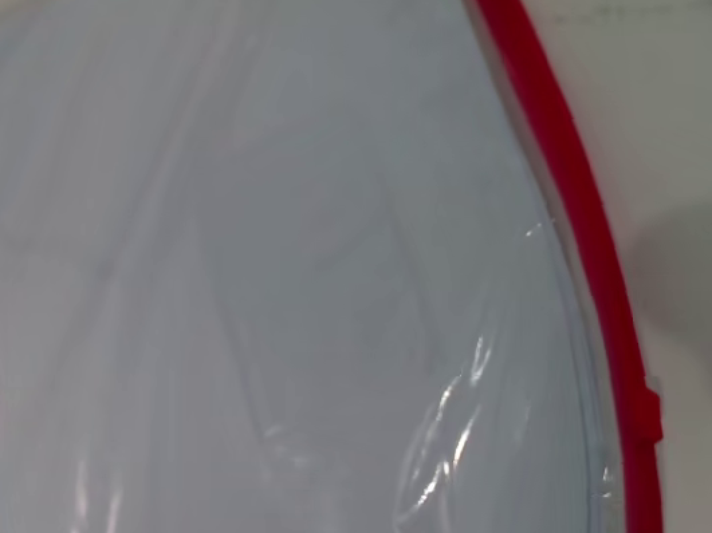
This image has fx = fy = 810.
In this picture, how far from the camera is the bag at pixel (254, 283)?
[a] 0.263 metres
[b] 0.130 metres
a

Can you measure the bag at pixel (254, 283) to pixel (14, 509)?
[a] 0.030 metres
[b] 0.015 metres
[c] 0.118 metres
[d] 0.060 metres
c

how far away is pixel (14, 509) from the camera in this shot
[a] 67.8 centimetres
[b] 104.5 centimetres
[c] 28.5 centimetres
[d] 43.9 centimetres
c

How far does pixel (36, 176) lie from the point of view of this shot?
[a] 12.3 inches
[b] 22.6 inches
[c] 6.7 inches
a

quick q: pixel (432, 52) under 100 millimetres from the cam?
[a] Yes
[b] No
b

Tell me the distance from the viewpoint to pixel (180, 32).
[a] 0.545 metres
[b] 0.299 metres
b

